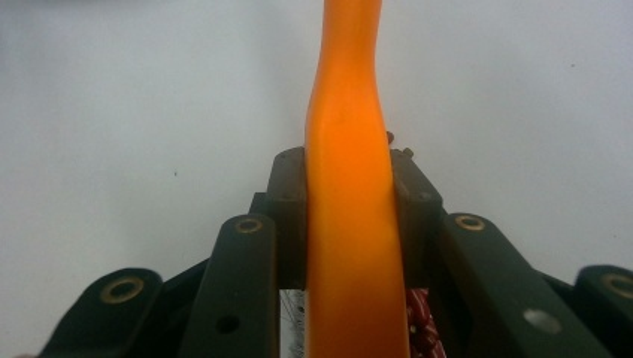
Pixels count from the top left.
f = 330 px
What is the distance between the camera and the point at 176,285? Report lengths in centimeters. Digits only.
6.6

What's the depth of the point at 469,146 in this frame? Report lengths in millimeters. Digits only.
153

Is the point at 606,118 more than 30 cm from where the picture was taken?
No

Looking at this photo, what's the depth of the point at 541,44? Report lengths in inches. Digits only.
6.6

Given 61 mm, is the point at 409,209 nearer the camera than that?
No

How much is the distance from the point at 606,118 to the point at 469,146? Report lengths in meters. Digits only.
0.068

